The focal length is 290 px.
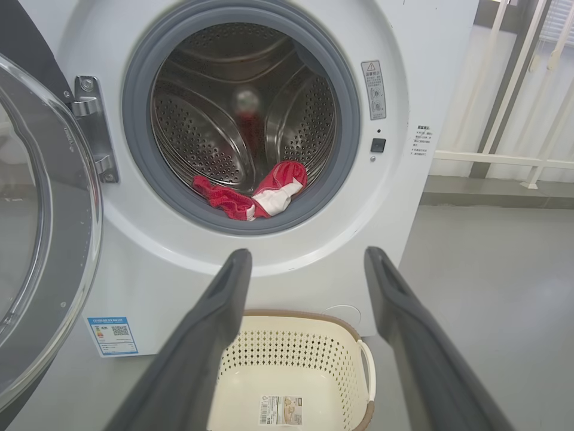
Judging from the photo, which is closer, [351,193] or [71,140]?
[71,140]

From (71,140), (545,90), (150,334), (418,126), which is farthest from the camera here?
(545,90)

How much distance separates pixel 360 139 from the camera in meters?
0.45

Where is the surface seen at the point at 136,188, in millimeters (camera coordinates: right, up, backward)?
(-222, 40, -442)

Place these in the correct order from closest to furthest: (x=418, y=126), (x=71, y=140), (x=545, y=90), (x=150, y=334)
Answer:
(x=71, y=140) < (x=418, y=126) < (x=150, y=334) < (x=545, y=90)

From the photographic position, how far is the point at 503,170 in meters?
1.58

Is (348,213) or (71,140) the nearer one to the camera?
(71,140)

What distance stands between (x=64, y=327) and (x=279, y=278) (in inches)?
12.73

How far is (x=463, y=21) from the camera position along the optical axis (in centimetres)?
35.9

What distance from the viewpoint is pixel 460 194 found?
4.454 feet

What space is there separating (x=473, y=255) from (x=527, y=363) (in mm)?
446

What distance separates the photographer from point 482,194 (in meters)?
1.40

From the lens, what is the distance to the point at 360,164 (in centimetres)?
46.7

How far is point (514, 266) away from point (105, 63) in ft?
4.02

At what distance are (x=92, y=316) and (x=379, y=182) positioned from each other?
556 millimetres

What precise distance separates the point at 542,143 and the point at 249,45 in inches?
66.84

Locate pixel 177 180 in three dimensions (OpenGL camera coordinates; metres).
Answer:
(-0.180, 0.058, -0.491)

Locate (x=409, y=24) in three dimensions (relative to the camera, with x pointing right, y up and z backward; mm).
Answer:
(158, 248, -355)

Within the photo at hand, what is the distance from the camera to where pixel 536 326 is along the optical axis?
0.72 meters

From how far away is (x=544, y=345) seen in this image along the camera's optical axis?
0.67m

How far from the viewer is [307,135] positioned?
0.74 m

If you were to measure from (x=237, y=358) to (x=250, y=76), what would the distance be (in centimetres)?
61.8

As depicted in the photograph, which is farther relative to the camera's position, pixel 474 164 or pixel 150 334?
pixel 474 164
